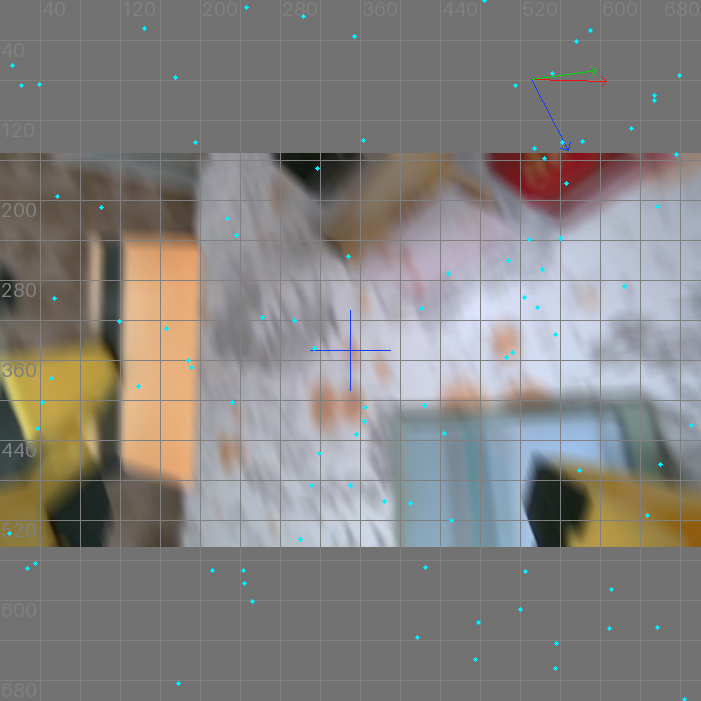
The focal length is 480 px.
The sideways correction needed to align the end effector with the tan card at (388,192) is 42 mm right.
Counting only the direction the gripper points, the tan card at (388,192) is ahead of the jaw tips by 190 mm.
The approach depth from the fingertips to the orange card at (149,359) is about 79 mm.
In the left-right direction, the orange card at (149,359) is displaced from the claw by 59 mm left.
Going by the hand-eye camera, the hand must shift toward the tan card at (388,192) up.
